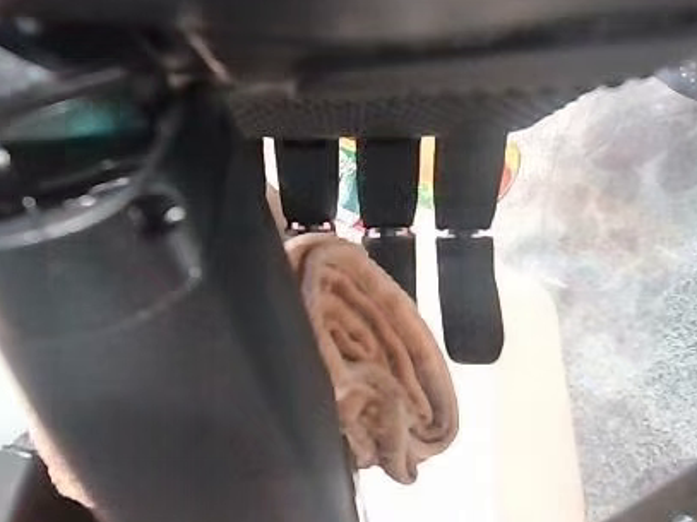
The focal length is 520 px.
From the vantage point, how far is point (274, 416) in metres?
0.072

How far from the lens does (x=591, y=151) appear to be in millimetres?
870

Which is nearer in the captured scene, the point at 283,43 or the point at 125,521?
the point at 283,43

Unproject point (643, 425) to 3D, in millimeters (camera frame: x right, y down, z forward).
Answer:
(349, 195, 614)

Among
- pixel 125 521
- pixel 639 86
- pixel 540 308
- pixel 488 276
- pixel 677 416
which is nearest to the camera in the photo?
pixel 125 521

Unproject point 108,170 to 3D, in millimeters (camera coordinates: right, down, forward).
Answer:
(-26, -10, 56)

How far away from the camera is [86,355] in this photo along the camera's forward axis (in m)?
0.061

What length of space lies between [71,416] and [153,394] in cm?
1.1

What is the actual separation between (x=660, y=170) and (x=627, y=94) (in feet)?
0.599

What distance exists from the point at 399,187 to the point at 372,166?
10 millimetres

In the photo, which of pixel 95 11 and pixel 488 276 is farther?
pixel 488 276

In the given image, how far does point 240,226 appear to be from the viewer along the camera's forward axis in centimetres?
6.5

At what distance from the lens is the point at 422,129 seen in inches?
3.20

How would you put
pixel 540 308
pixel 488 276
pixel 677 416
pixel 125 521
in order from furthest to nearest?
1. pixel 677 416
2. pixel 540 308
3. pixel 488 276
4. pixel 125 521

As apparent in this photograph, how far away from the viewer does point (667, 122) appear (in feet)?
2.502

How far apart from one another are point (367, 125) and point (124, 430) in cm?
5.5

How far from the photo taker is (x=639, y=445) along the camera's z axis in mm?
607

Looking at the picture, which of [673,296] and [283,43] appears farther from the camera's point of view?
[673,296]

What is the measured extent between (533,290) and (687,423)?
35.8 cm

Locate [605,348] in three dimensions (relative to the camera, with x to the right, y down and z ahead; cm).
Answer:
(34.7, 11.8, 70.3)

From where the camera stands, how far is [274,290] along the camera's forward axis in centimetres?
7.1

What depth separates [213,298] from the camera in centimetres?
6.3

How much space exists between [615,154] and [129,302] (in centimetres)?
89.8
